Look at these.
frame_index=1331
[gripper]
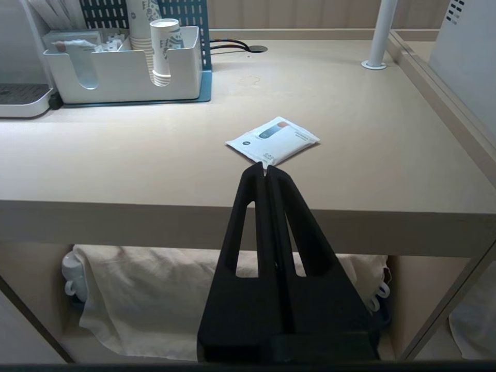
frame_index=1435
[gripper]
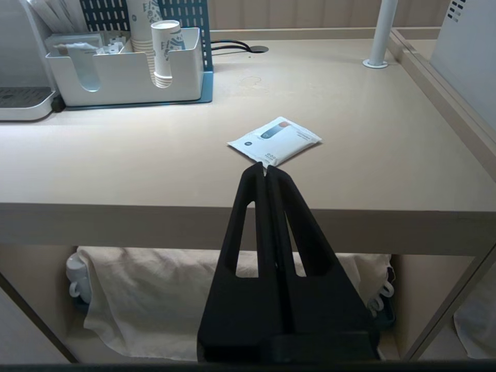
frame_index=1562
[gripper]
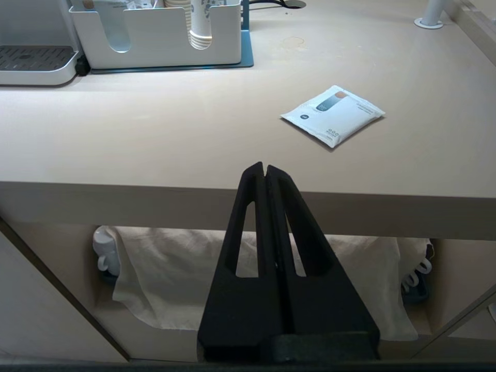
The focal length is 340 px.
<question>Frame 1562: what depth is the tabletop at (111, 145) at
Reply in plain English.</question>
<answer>Estimated at 46.6 centimeters.</answer>
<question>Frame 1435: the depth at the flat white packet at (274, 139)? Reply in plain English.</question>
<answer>Maybe 55.6 centimeters.</answer>
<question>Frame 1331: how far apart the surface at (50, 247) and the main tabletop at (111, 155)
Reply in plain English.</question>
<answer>Just about 35.1 centimeters.</answer>
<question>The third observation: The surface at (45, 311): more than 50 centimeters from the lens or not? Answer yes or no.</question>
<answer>Yes.</answer>
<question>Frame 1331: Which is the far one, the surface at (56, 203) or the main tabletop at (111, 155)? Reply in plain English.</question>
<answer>The main tabletop at (111, 155), it's more distant.</answer>
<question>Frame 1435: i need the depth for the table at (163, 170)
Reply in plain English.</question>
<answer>It's 50.8 centimeters away.</answer>
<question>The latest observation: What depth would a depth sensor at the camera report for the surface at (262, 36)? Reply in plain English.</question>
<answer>Estimated at 69.3 centimeters.</answer>
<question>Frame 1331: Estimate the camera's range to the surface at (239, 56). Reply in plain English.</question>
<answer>Depth: 85.7 centimeters.</answer>
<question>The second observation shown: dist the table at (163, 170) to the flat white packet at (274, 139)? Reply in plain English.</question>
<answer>Best guess: 18.5 centimeters.</answer>
